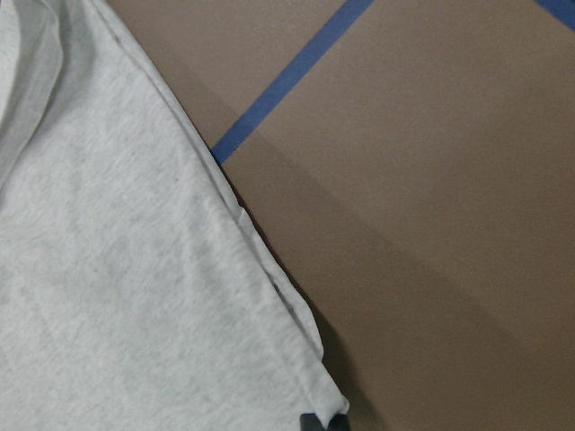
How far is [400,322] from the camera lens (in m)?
0.181

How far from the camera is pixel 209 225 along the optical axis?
20.7cm

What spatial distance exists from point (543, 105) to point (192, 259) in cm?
17.0

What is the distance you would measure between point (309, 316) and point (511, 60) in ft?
0.453

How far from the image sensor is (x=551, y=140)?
0.164 m

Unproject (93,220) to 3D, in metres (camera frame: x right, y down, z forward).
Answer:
(-0.110, 0.004, 0.235)

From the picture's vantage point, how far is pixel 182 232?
0.697 ft

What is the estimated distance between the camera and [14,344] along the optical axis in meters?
0.252

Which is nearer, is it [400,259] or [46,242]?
[400,259]

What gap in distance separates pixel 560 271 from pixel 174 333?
177 mm

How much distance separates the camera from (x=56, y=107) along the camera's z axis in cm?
24.7

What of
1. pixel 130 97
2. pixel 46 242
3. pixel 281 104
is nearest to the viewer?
pixel 281 104

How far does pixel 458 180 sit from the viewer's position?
17.5 centimetres

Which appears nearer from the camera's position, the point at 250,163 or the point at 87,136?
the point at 250,163

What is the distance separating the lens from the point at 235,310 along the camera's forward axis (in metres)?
0.202

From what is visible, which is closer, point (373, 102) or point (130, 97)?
point (373, 102)

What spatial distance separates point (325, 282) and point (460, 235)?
0.203 feet

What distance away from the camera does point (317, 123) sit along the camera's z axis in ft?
0.643

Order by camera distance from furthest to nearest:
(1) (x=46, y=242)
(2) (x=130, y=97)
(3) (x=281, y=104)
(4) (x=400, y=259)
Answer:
(1) (x=46, y=242), (2) (x=130, y=97), (3) (x=281, y=104), (4) (x=400, y=259)

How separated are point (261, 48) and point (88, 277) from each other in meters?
0.158

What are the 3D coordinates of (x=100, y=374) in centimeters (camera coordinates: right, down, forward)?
(-10.4, 8.9, 22.9)

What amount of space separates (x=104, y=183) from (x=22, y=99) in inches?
3.41

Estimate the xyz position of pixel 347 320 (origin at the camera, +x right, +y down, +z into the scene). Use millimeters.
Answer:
(26, 48, 188)
